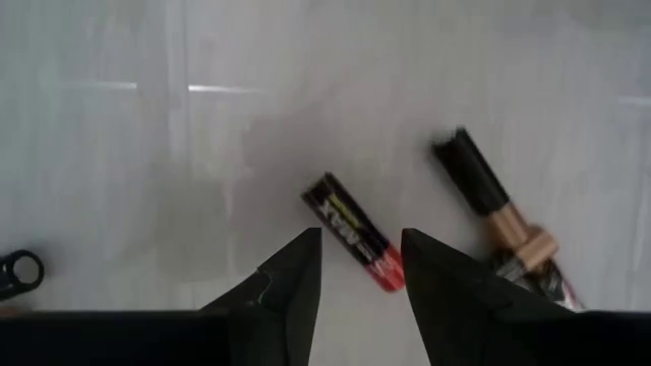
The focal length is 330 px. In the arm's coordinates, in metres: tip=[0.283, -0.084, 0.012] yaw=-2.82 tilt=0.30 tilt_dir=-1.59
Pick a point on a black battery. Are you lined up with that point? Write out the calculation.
Black battery: at (356, 233)
Going straight down, the gripper lands at: (357, 237)
Error right in the picture ≈ 0.000 m
Error up in the picture ≈ 0.002 m
Picture right, in the arm's axes = (cos(yaw), sin(yaw)) = (cos(-2.82), sin(-2.82)) = (-0.949, -0.316)
Picture up, in the arm's axes = (-sin(yaw), cos(yaw)) = (0.316, -0.949)
Move = error right × picture right + error up × picture up = 0.000 × (-0.949, -0.316) + 0.002 × (0.316, -0.949) = (0.001, -0.002) m
Goal = tip + move = (0.283, -0.084) + (0.001, -0.002) = (0.284, -0.086) m
Length of the move = √(0.001² + (-0.002)²) = 0.002 m
Lined up (within 0.02 m)? 0.002 < 0.02, so yes
